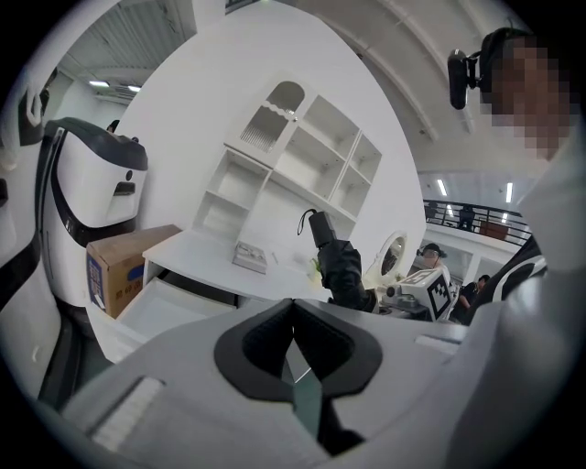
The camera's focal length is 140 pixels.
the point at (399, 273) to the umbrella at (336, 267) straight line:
2462 millimeters.
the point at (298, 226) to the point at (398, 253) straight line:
1704 millimeters.
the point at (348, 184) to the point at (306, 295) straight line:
1024 millimeters.
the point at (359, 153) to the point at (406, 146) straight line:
1121 millimeters.
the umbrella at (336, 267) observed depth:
179 millimeters.
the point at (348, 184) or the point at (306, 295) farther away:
The point at (348, 184).
